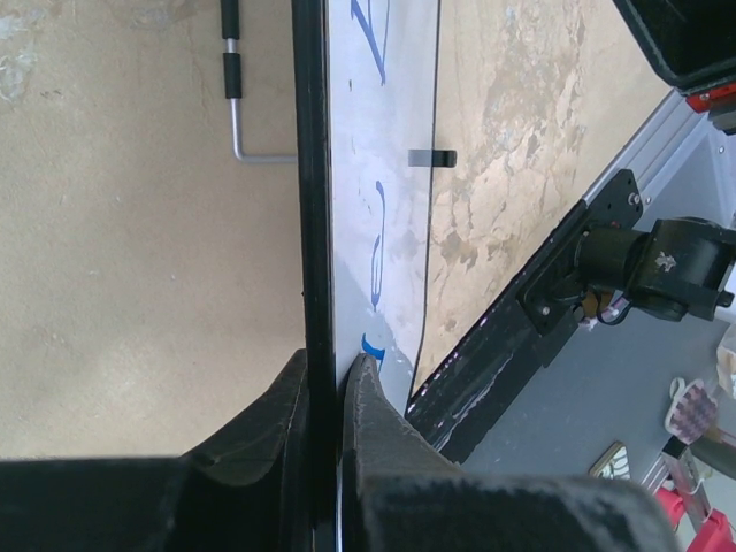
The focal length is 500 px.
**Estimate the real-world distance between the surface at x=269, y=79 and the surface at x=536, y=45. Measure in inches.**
approx. 10.1 inches

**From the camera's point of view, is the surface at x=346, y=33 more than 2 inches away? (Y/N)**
Y

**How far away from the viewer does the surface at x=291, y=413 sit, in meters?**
approx. 0.094 meters

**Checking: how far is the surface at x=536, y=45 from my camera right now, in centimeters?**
approx. 43.6 centimeters

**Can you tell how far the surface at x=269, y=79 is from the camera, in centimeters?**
approx. 31.5 centimeters

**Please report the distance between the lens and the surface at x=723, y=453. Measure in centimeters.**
approx. 121.4 centimeters

